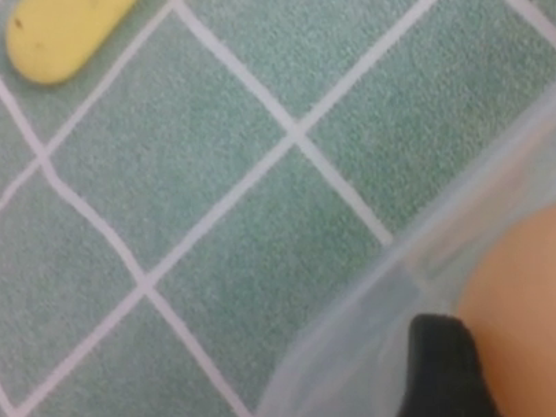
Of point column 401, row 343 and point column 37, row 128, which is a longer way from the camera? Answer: Point column 37, row 128.
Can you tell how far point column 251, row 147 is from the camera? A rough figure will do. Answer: 180 millimeters.
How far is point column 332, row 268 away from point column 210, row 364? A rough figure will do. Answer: 37 millimeters.
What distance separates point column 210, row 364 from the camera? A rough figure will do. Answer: 185 millimeters.
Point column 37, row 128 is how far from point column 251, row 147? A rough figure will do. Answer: 61 millimeters.
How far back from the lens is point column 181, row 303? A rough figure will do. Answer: 189 millimeters.
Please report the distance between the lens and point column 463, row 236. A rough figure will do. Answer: 157 millimeters.
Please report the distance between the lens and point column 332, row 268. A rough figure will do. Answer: 170 millimeters.
